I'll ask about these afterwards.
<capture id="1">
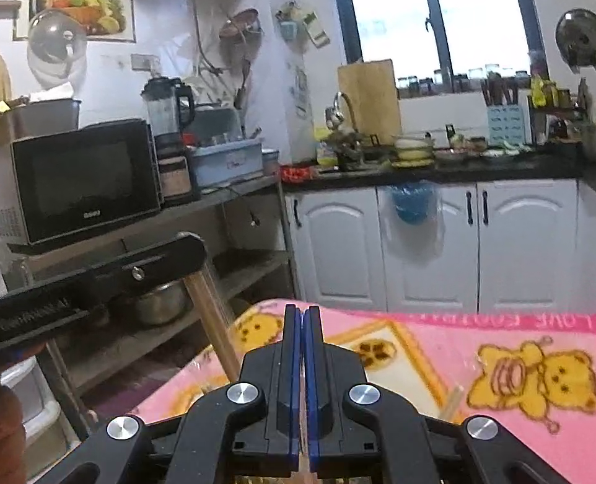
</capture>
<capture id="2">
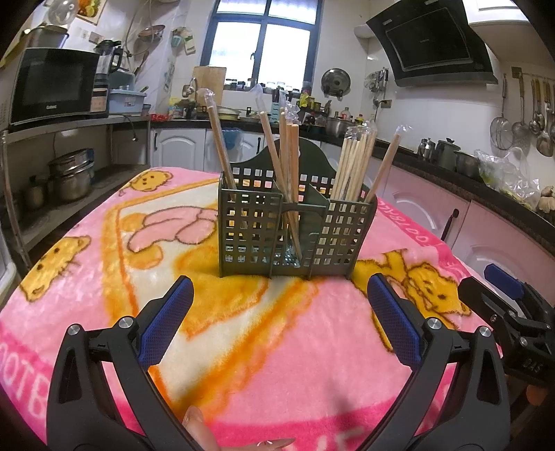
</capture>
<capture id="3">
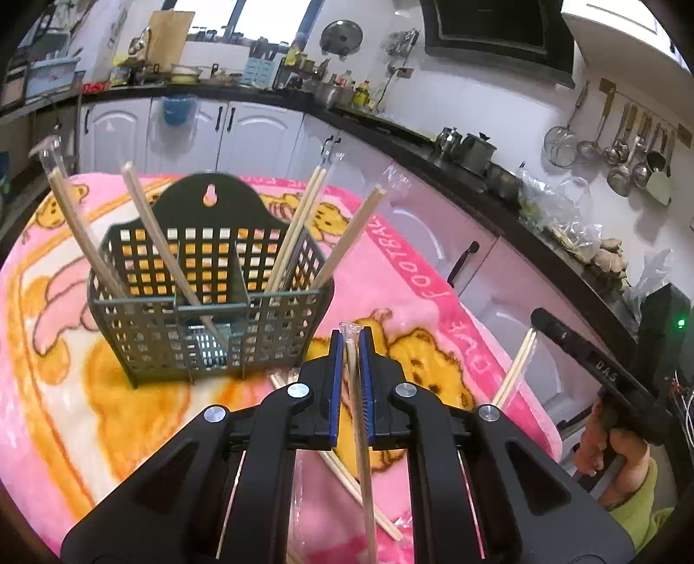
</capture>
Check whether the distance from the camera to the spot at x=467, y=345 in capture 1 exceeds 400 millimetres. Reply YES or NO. YES
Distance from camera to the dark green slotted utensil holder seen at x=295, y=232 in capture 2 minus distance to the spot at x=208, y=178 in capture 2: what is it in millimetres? -360 millimetres
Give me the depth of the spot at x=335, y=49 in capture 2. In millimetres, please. 1590 millimetres
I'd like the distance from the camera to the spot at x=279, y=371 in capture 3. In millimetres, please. 243 millimetres
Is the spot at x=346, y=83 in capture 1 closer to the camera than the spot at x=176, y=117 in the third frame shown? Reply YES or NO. NO
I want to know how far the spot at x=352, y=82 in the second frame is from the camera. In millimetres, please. 1730 millimetres
